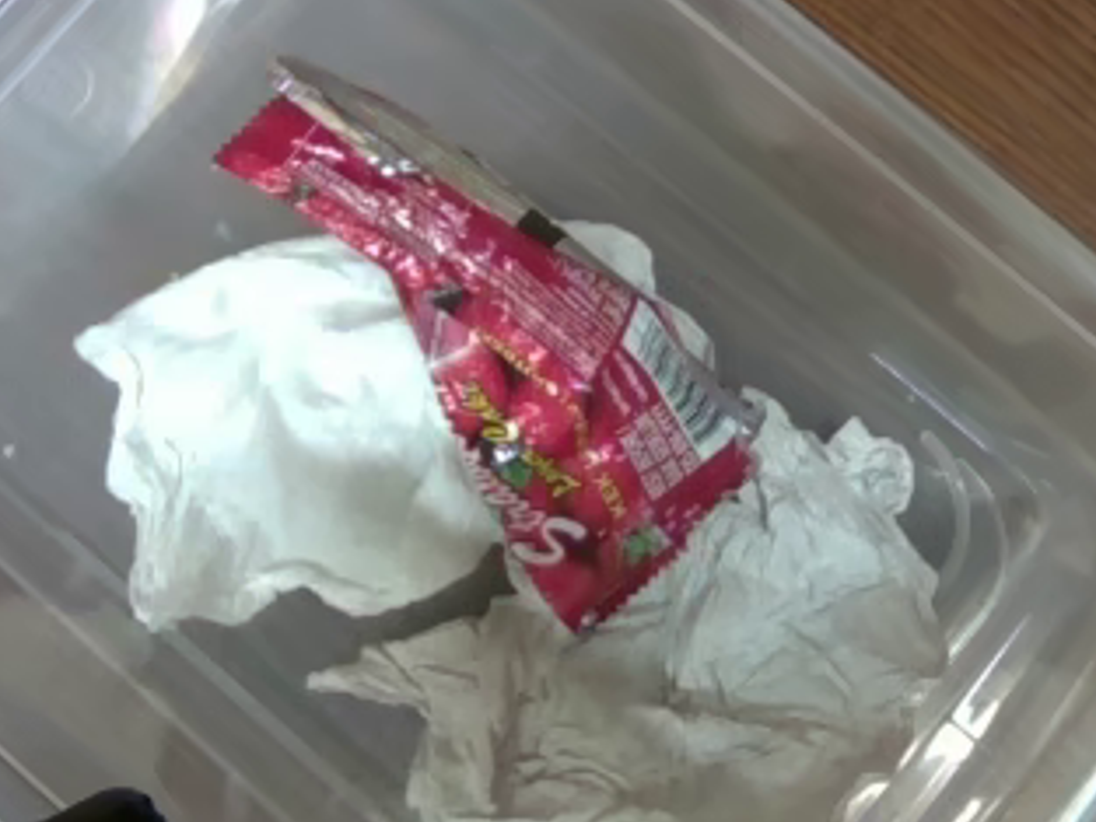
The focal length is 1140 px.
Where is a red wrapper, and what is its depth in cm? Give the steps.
Pixel: (593, 417)
Opposite edges: (323, 77), (678, 550)
Apparent size = sqrt((678 - 323)**2 + (550 - 77)**2) = 591 px
Physical size ~ 12.6 cm
Distance = focal length * physical size / apparent size = 1140 * 12.6 / 591 = 24.3 cm
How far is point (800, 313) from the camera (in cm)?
29.0
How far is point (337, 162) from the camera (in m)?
0.240
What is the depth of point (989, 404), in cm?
28.2
